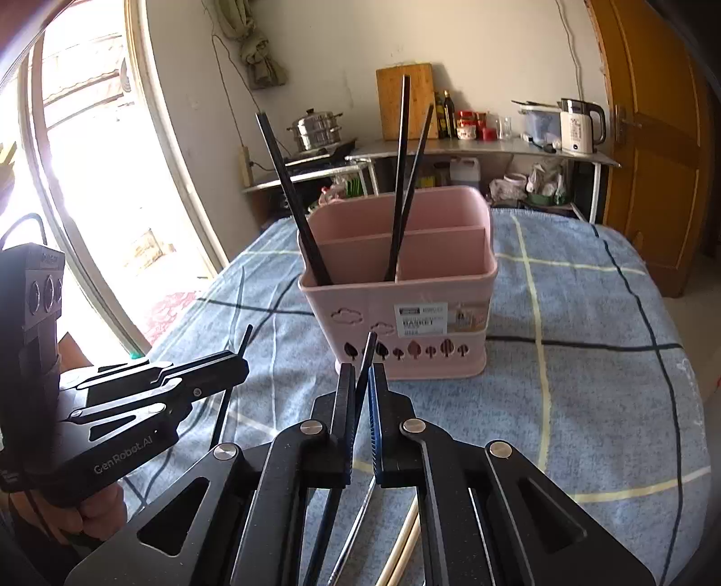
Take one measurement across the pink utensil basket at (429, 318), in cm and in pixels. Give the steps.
Real size ~ 13.4 cm
Edge pixels: (306, 296), (495, 278)
Size in pixels = sqrt((495 - 306)**2 + (296 - 278)**2) = 190 px
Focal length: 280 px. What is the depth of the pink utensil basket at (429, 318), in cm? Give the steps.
Distance from the camera = focal length * real size / size in pixels = 280 * 13.4 / 190 = 19.7 cm
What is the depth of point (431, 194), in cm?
22.5
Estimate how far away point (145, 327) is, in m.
1.82
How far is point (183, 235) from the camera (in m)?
1.30
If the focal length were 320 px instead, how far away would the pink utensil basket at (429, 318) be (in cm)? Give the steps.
Distance from the camera = focal length * real size / size in pixels = 320 * 13.4 / 190 = 22.6 cm
